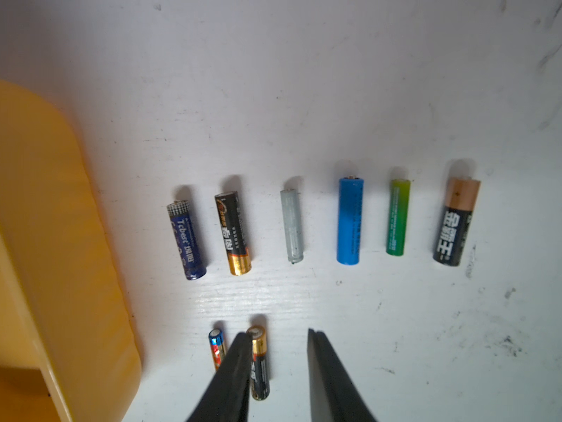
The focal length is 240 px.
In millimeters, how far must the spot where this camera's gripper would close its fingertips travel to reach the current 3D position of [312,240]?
70

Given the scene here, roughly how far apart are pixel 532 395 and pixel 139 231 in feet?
0.973

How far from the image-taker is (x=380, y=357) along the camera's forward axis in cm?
17.1

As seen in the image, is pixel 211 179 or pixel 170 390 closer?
pixel 211 179

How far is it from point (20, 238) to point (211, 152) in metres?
0.095

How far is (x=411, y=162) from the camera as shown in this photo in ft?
0.461

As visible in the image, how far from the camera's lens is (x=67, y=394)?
4.43 inches

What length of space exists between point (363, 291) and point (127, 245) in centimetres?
16.4

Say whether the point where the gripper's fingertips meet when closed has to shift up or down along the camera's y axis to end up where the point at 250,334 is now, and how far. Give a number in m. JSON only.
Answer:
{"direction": "down", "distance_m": 0.029}

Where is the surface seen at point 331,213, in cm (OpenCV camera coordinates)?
(3.2, 0.2, 14.9)

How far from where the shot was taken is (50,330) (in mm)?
108

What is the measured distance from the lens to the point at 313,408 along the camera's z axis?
0.085 metres

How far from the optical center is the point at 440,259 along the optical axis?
143 mm

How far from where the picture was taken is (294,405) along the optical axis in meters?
0.185

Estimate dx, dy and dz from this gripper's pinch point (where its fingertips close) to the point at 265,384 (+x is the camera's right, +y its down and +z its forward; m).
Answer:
(-0.010, 0.066, 0.075)

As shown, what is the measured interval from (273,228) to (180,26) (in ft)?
0.395

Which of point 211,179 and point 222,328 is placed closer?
point 211,179

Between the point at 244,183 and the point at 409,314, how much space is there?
0.453 feet

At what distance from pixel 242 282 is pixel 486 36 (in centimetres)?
19.2

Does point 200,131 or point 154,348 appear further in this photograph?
point 154,348

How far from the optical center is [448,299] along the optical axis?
0.522 ft

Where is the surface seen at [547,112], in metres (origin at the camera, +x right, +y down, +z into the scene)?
(0.146, -0.050, 0.132)

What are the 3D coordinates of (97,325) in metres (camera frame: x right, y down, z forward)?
(-0.110, 0.064, 0.140)

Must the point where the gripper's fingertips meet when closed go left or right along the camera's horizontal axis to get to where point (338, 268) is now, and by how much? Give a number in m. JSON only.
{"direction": "right", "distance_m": 0.039}

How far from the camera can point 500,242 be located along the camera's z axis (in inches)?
5.86
